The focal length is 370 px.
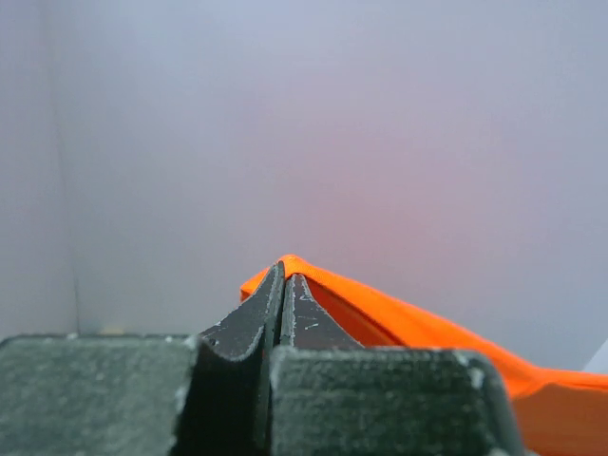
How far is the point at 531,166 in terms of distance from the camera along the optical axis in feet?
2.15

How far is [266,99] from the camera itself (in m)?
0.57

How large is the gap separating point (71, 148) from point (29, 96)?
0.11 m

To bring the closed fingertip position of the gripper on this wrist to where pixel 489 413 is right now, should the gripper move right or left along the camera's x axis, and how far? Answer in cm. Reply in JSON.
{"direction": "right", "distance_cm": 2.1}

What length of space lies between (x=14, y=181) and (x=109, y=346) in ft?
1.92

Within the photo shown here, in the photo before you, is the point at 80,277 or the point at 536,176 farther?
the point at 80,277

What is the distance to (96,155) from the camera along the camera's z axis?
598 millimetres

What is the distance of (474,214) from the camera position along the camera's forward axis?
0.69m

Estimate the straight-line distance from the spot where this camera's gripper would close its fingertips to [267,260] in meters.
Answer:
0.57

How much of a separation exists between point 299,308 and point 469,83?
60.7cm

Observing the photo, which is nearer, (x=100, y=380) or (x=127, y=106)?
(x=100, y=380)

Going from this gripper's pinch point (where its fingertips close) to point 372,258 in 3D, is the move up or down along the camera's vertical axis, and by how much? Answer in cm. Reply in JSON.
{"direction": "down", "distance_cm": 3.8}

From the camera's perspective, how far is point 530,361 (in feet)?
2.97

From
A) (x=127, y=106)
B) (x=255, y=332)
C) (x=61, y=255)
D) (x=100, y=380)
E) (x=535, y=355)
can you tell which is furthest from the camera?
(x=535, y=355)

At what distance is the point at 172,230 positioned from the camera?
67.2 cm

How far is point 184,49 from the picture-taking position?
1.756ft

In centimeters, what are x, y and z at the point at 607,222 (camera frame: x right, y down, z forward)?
(59.9, -1.5, 72.2)

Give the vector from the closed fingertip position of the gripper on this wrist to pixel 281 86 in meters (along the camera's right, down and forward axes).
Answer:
(-0.026, -0.237, 0.418)

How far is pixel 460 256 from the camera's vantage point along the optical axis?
0.74m

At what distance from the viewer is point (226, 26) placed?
1.723 feet

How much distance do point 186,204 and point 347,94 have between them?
32.7 centimetres

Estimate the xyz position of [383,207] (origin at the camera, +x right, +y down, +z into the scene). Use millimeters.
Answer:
(147, -42, 676)

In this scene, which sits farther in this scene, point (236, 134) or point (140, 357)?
point (236, 134)

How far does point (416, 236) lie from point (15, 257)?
0.65 meters

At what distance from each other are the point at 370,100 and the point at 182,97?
0.29 m

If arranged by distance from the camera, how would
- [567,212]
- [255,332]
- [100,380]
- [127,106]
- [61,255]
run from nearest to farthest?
1. [100,380]
2. [255,332]
3. [127,106]
4. [61,255]
5. [567,212]

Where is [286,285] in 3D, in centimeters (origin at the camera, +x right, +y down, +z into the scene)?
(-0.5, 1.8, 12.2)
